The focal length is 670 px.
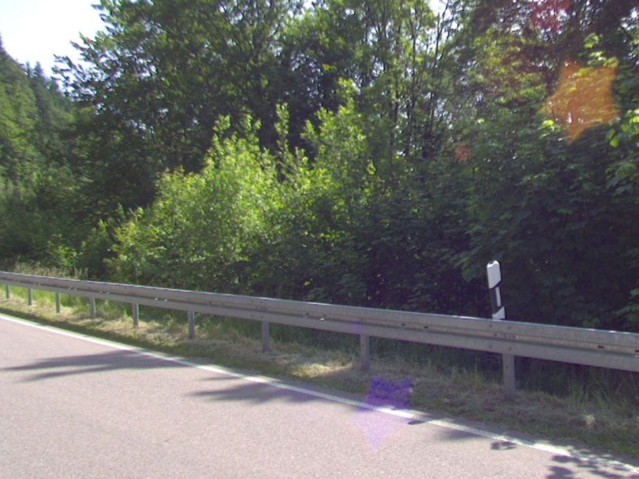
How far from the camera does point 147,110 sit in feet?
137

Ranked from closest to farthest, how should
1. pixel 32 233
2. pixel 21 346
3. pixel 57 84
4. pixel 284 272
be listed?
pixel 21 346
pixel 284 272
pixel 32 233
pixel 57 84

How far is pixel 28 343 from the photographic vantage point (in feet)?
36.9

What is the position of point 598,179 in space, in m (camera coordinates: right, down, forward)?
(3.43, -0.72, 7.90)

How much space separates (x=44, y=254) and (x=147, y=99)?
16238mm

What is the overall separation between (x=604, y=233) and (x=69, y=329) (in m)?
9.64

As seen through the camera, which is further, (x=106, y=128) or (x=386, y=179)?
(x=106, y=128)

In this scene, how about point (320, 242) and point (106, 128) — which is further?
point (106, 128)

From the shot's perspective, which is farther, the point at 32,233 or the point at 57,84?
the point at 57,84

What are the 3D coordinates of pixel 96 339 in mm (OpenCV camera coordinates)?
(-3631, 1596, 11747)

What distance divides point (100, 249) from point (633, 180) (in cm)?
2281

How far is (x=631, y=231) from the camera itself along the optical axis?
7530 mm

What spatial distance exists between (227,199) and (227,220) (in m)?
1.65

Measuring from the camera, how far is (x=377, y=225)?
11694 mm

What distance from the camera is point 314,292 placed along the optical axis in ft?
45.2

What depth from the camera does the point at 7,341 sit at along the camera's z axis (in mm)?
11547

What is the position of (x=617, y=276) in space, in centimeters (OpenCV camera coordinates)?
(362, 44, 781)

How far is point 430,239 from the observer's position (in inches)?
446

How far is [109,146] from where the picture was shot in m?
50.3

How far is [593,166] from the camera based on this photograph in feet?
25.8

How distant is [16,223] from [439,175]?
27.9 metres

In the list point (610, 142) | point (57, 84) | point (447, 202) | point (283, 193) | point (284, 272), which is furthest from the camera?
point (57, 84)

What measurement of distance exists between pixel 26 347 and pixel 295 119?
23.4 metres
